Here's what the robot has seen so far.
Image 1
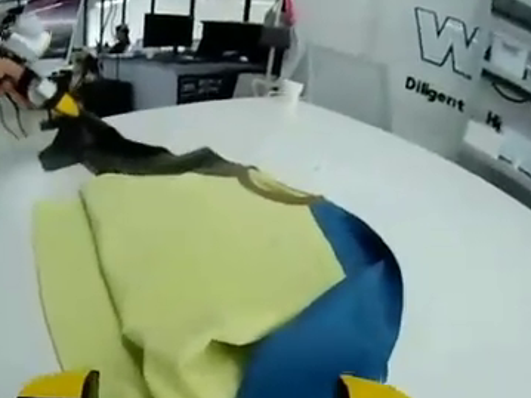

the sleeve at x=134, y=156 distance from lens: 0.462 m
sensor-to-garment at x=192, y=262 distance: 0.277 m
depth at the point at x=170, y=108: 0.790 m
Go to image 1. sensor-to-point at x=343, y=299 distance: 0.242 m
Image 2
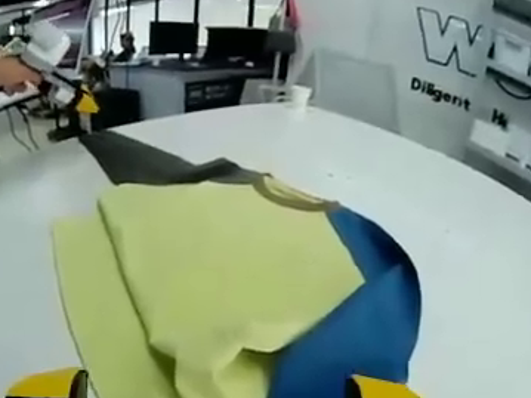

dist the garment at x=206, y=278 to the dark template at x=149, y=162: 0.303 m
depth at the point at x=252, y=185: 0.457 m
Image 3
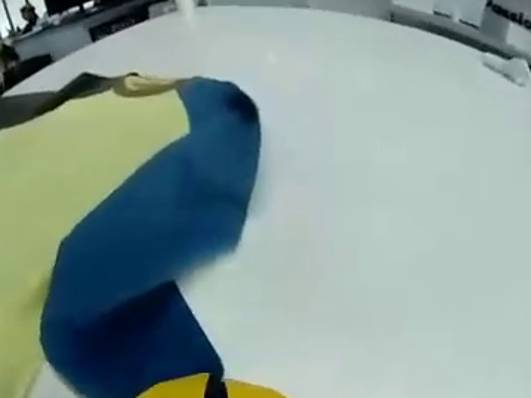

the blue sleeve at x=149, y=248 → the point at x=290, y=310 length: 0.085 m
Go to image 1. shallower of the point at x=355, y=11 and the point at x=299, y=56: the point at x=355, y=11
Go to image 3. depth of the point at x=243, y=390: 0.090 m
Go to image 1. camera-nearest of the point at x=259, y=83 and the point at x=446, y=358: the point at x=446, y=358
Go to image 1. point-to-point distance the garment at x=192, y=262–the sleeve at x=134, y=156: 0.266 m
